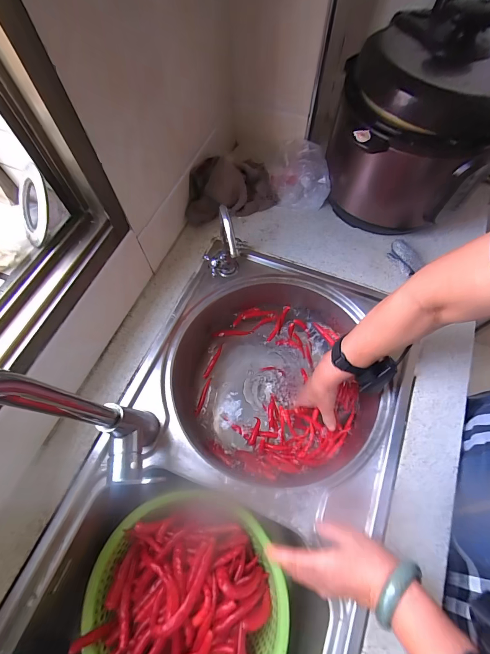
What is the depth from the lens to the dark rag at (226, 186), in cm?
62.2
